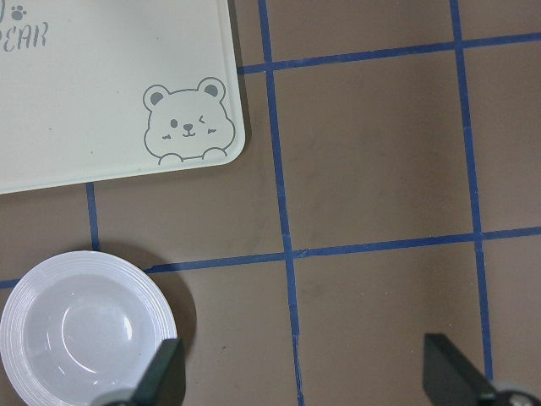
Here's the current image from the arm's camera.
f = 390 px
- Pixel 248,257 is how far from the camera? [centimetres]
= 50.1
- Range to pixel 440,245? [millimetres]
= 491
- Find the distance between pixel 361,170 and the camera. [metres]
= 0.493
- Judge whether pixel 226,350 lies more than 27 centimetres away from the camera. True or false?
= true
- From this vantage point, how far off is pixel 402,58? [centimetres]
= 48.7
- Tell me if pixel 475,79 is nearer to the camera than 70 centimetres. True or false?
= true
